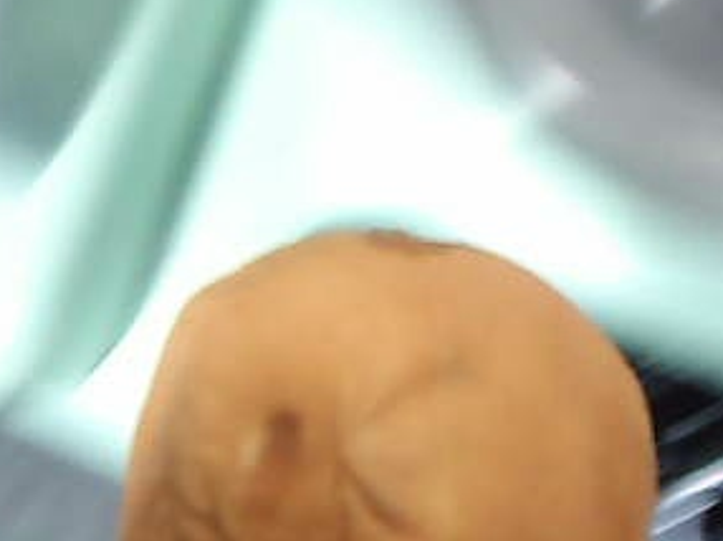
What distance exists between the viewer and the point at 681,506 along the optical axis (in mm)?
209

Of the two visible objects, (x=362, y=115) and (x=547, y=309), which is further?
(x=362, y=115)

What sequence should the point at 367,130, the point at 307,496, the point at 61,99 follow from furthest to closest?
1. the point at 367,130
2. the point at 61,99
3. the point at 307,496

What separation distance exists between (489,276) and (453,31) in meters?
0.15

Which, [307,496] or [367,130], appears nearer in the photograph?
[307,496]

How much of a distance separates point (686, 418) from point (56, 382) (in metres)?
0.13

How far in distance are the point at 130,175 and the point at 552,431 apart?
0.515ft

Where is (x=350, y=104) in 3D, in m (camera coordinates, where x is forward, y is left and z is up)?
(0.234, 0.002, 0.034)

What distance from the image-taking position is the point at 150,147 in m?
0.23

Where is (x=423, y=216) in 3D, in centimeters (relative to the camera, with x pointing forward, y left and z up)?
(23.2, -1.3, 1.1)

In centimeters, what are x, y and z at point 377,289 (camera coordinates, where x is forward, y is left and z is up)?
(8.5, -0.1, -0.1)

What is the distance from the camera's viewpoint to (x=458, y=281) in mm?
86

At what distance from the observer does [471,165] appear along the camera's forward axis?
0.23 metres

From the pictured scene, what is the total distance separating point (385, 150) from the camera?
0.23 metres

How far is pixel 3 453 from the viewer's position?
313 millimetres

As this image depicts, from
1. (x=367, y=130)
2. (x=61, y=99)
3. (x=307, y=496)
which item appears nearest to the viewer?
(x=307, y=496)

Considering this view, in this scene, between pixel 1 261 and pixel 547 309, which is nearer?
pixel 547 309

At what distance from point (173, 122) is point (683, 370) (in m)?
0.11

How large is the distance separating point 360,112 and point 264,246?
3.4 centimetres

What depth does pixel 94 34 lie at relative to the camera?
0.686ft

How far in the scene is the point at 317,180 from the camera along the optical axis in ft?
0.78

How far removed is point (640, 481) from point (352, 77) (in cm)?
15.9

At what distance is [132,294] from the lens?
0.24m
